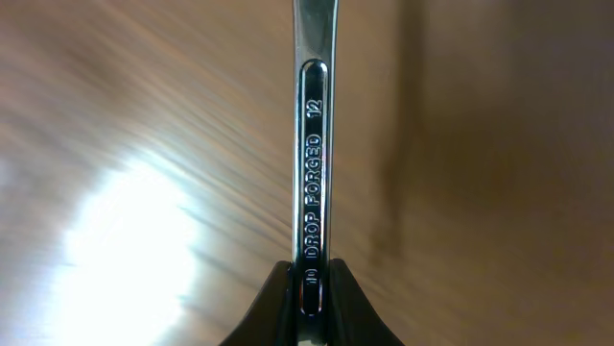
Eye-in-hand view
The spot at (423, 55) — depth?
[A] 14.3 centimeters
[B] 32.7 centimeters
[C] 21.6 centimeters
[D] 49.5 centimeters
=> A
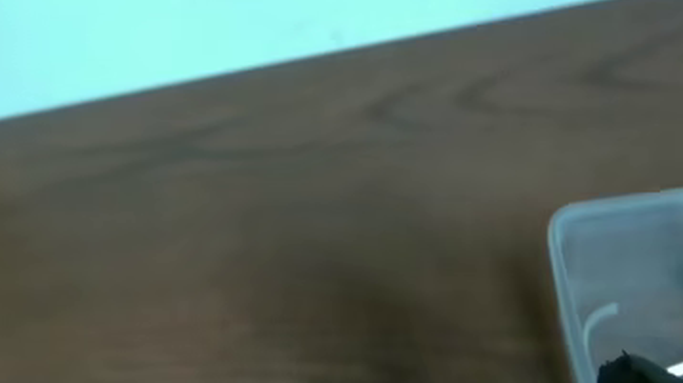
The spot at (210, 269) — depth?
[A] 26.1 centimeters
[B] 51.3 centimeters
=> B
